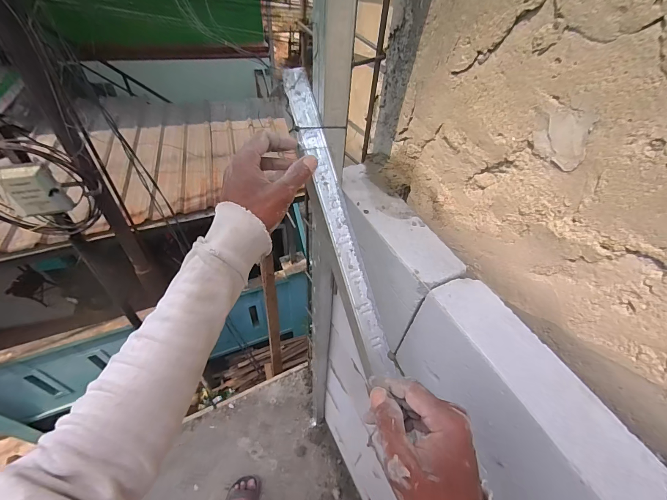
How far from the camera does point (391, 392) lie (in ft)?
1.02

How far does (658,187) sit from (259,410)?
5.046 feet

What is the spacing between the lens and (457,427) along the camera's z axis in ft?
0.87

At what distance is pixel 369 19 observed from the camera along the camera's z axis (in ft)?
1.62

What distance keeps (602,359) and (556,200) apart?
0.583ft

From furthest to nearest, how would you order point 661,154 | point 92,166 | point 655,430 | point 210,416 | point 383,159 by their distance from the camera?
point 92,166, point 210,416, point 383,159, point 655,430, point 661,154

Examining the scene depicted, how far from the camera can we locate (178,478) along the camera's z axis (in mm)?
1238

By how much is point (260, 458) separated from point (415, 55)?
1491mm

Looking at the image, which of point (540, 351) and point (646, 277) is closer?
point (646, 277)

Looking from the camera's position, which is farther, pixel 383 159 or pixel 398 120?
pixel 383 159

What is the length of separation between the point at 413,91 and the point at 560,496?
494mm

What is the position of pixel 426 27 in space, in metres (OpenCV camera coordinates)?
(0.118, -0.282, 0.403)

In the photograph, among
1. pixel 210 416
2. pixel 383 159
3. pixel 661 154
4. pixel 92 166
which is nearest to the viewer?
pixel 661 154

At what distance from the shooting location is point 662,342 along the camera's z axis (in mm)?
290

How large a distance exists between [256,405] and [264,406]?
0.04 m

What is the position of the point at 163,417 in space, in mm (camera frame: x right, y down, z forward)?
(-157, 156, 297)

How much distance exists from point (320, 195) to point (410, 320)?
8.30 inches

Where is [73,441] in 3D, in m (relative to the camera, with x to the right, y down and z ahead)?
(-0.207, 0.153, 0.255)

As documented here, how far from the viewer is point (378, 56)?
0.45 metres

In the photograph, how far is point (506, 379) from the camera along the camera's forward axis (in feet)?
1.03

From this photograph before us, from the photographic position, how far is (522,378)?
0.32m

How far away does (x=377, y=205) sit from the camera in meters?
0.48

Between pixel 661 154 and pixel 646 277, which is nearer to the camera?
pixel 661 154
